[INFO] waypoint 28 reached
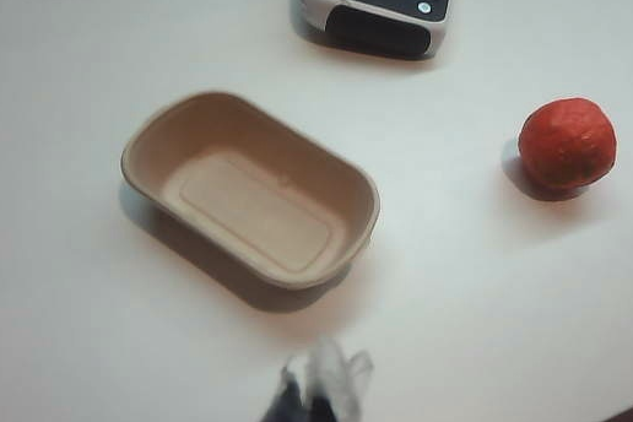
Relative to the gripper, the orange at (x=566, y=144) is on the right.
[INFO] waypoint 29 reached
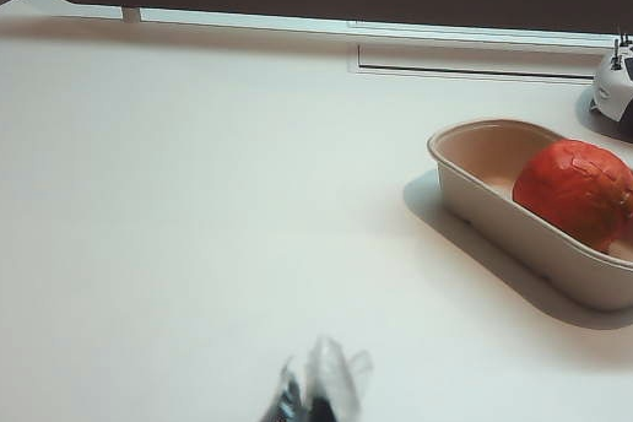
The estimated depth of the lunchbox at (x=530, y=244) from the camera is 13.5 in.
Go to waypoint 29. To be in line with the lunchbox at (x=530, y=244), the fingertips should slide 4.5 in right.
